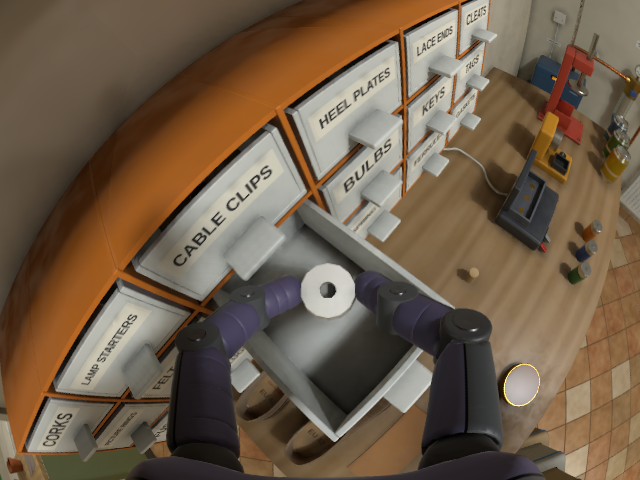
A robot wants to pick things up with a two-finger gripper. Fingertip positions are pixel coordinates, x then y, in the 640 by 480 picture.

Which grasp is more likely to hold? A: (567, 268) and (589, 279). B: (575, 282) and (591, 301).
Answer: A

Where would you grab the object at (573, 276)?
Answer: [[573, 262], [583, 284]]

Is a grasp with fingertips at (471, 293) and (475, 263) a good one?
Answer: Yes

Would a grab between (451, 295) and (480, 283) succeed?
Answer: No

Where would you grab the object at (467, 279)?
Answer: [[462, 270], [477, 284]]

